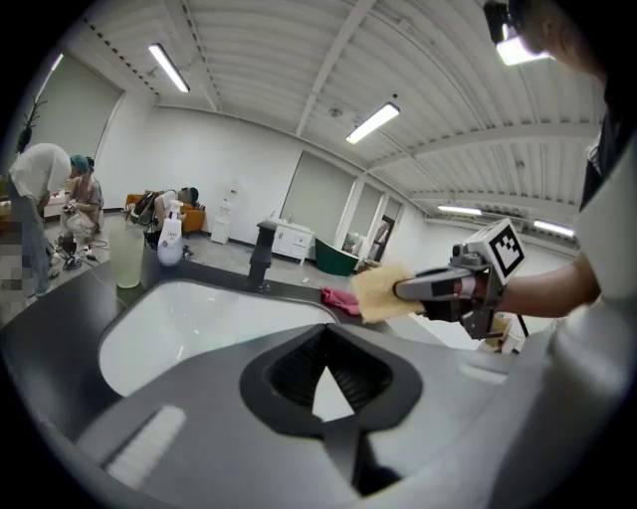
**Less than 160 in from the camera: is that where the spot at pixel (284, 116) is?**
yep

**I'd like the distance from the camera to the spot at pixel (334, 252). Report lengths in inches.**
Looks like 128.3 in.

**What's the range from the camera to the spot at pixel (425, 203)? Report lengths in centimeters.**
413.0 cm or so.

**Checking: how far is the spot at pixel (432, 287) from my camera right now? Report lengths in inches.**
It's roughly 6.3 in from the lens.

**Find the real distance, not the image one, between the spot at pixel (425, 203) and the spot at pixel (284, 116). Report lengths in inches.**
My estimate is 182.4 in.

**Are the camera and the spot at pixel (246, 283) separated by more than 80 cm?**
nope

